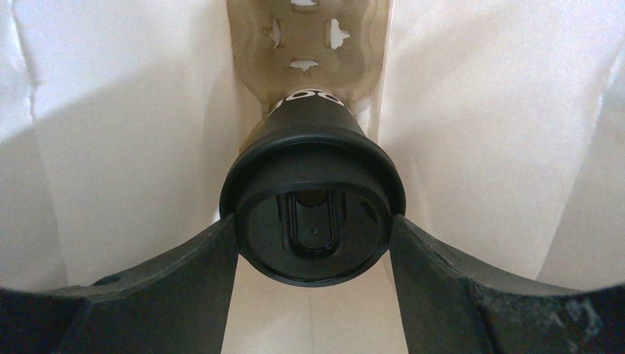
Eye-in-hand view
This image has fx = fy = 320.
As far as I can tell, the cardboard carrier is 22.5 cm from the camera.
In reality, the takeout cup is 7.8 cm wide.
The z-distance from the camera to the takeout cup is 12.4 cm.
